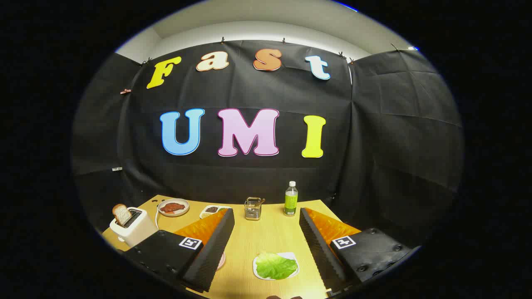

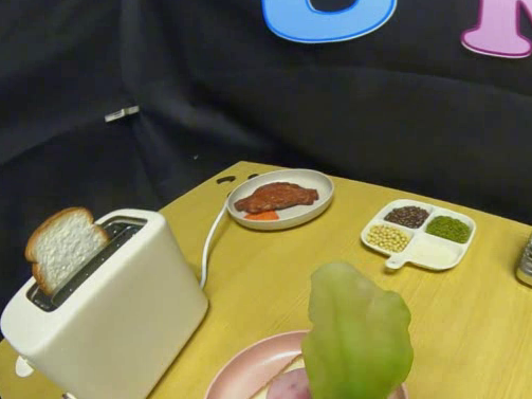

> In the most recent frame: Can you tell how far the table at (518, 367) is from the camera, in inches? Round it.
Maybe 10 in.
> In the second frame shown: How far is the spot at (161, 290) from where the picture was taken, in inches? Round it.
Approximately 14 in.
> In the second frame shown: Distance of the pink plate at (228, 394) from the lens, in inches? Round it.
12 in or so.
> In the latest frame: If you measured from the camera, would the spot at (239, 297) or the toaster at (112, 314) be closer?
It's the toaster at (112, 314).
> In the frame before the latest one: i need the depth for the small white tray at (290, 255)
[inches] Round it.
That's 13 in.
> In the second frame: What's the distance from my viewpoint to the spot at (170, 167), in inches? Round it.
The camera is 44 in from the spot at (170, 167).
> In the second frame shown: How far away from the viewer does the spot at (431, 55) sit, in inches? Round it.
About 21 in.
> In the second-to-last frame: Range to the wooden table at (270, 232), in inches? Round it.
Somewhere near 19 in.
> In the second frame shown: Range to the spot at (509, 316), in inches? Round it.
Maybe 13 in.
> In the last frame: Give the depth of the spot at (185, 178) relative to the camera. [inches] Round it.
The camera is 45 in from the spot at (185, 178).
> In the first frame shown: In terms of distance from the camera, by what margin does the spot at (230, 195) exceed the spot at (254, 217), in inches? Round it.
The spot at (230, 195) sits 9 in further back.
